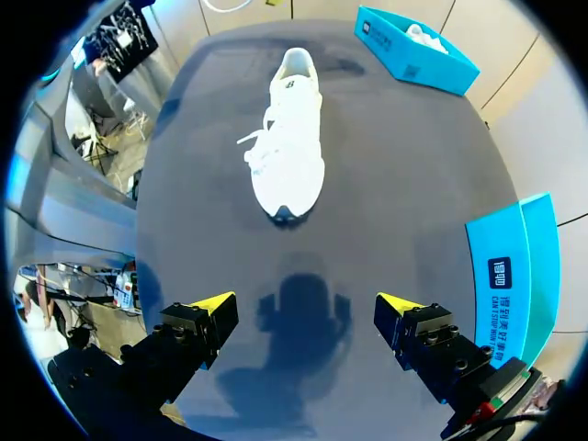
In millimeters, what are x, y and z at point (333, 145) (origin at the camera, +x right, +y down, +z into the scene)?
(47, -139, 312)

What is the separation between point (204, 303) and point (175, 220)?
0.848 feet

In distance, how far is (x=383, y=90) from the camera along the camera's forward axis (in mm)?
354

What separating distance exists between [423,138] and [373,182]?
0.591 ft

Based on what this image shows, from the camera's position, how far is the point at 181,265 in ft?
0.861

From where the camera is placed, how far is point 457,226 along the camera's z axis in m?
0.284

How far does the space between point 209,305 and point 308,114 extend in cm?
24.7

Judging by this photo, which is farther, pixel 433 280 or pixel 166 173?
pixel 166 173

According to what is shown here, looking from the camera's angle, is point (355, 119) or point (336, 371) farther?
point (355, 119)

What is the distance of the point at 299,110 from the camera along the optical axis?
0.227 metres

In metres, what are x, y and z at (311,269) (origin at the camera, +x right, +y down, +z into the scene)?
(0.007, 0.061, 0.268)

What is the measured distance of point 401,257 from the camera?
27.2 centimetres

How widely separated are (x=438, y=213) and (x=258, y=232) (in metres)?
0.310

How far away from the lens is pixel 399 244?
0.277 metres

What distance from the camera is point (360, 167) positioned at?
304 millimetres

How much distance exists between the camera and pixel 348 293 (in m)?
0.261

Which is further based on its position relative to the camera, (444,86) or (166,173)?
(444,86)

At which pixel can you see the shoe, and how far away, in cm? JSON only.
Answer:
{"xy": [288, 139], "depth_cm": 22.8}
